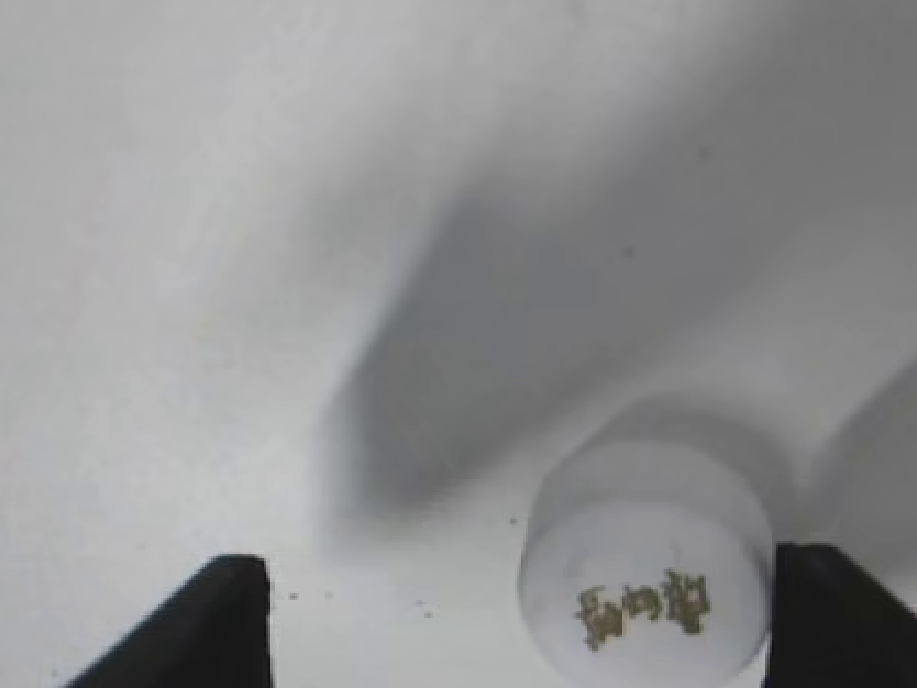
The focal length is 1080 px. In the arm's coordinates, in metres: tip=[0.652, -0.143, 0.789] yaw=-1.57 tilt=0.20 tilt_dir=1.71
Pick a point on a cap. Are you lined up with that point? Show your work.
Cap: pixel (649, 576)
Spot straight below the gripper: (523, 627)
Gap right in the picture ≈ 0.014 m
Gap up in the picture ≈ 0.015 m
Picture right, in the arm's axes = (cos(yaw), sin(yaw)) = (cos(-1.57), sin(-1.57)) = (0.001, -1.000)
Picture up, in the arm's axes = (-sin(yaw), cos(yaw)) = (1.000, 0.001)
Move = gap right × picture right + gap up × picture up = 0.014 × (0.001, -1.000) + 0.015 × (1.000, 0.001) = (0.015, -0.014) m
Target = tip + move = (0.652, -0.143) + (0.015, -0.014) = (0.667, -0.157) m
Distance to move = √(0.015² + (-0.014)²) = 0.021 m
Lined up (within 0.02 m)? 0.021 ≥ 0.02, so no
